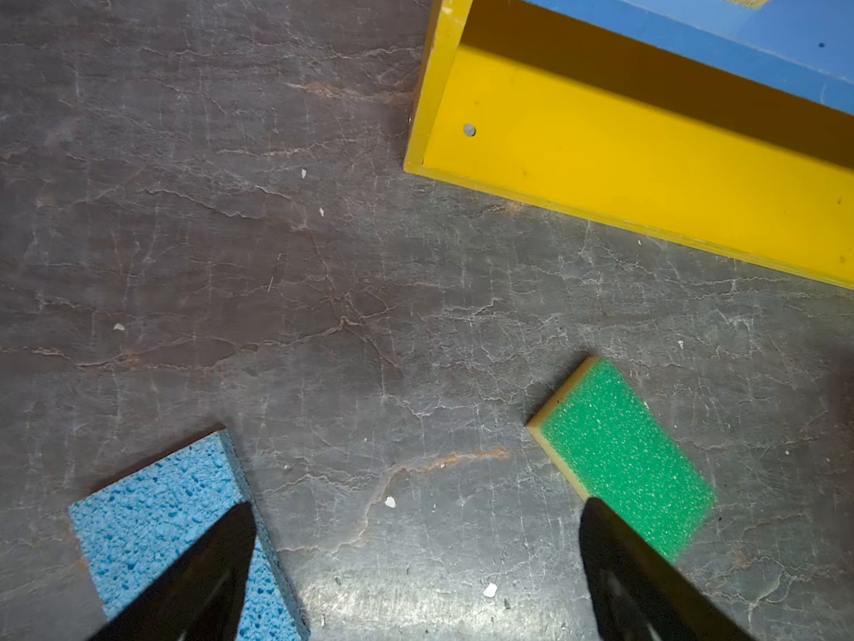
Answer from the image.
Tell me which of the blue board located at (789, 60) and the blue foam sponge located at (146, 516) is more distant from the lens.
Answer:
the blue foam sponge
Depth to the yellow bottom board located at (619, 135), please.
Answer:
roughly 11.7 inches
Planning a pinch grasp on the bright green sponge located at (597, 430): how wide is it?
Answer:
roughly 2.8 inches
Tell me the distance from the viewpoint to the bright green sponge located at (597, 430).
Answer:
roughly 9.4 inches
